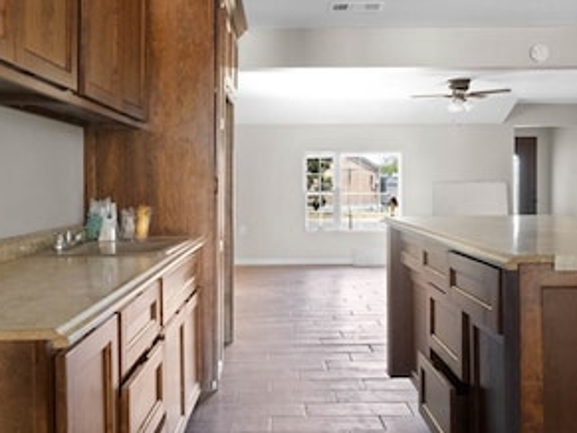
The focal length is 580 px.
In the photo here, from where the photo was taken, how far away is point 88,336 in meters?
1.35

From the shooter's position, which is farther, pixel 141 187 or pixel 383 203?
pixel 383 203

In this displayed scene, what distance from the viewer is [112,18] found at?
2390 mm

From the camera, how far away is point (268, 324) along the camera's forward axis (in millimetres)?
4852

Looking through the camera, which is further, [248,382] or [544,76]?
[544,76]

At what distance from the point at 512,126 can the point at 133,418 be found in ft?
24.9

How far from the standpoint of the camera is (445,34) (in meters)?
4.78

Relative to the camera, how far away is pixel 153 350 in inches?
78.0

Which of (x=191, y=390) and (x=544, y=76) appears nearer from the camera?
(x=191, y=390)

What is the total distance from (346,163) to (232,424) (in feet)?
18.7

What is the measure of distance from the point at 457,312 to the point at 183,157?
1.63 meters

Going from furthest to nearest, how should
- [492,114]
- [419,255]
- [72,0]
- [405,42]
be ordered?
1. [492,114]
2. [405,42]
3. [419,255]
4. [72,0]

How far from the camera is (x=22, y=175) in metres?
2.37

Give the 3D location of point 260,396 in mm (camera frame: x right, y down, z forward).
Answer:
(-153, 973, 3279)

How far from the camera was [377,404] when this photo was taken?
315cm

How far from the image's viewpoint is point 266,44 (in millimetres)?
4788

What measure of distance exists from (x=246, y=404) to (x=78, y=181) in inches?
58.0

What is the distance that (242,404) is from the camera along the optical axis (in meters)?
3.17

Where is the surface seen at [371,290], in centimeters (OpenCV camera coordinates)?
(89, 77, 623)

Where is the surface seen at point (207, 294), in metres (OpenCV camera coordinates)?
(-0.43, 0.41, 3.12)

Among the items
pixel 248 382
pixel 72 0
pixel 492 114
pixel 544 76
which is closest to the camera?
pixel 72 0

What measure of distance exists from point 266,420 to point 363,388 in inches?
26.6

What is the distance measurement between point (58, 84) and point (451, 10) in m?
3.27
